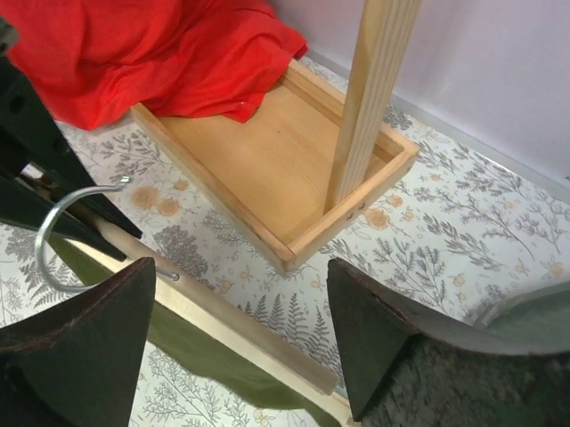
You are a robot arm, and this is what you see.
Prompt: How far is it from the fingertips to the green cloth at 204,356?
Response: 30.0 cm

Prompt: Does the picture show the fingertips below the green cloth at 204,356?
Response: no

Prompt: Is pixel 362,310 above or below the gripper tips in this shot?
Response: below

